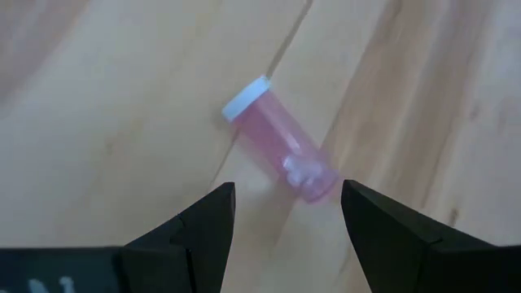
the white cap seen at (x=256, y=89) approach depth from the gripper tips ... 3cm
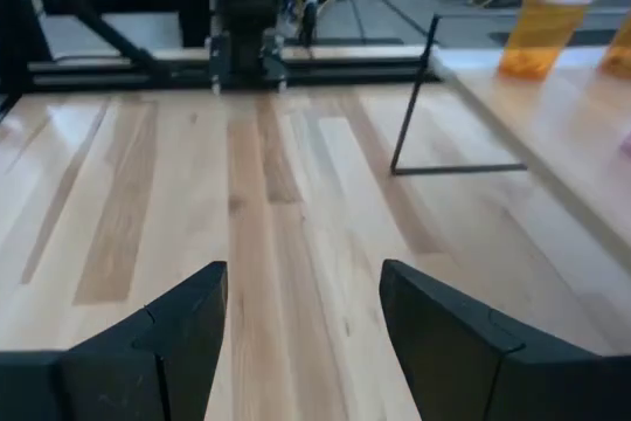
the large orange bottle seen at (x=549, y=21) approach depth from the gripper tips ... 22cm
